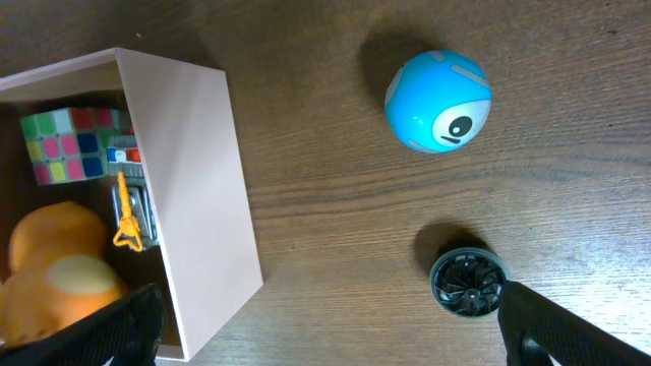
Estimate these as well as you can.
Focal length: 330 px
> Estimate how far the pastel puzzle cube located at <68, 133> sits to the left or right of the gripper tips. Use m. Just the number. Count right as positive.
-0.20
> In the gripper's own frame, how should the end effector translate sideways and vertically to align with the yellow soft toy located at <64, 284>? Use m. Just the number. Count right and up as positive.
(-0.17, -0.08)
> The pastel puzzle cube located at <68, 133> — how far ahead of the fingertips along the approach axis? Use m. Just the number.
0.17
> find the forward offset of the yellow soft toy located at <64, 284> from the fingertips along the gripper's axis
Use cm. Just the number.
10
